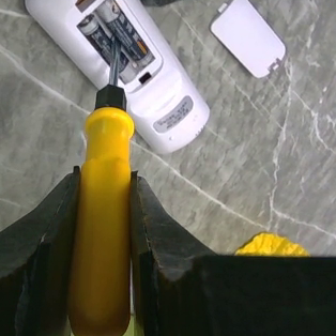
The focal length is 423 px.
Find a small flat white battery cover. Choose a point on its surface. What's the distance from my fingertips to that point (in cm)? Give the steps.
Where the fingertips would meet: at (104, 185), depth ≈ 14.9 cm
Small flat white battery cover: at (248, 33), depth ≈ 26.0 cm
Ahead = object depth - fingertip depth = 26.0 - 14.9 = 11.1 cm
Right of the fingertips ≈ 8.6 cm
Down from the fingertips ≈ -8.0 cm
Straight-line distance = √(ahead² + right² + down²) = √(11.1² + 8.6² + (-8.0)²) = 16.2 cm
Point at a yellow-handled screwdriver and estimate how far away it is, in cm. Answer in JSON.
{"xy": [101, 232], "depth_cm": 12.1}
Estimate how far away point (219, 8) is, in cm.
24.6
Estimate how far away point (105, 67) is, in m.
0.21
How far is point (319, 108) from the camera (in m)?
0.34
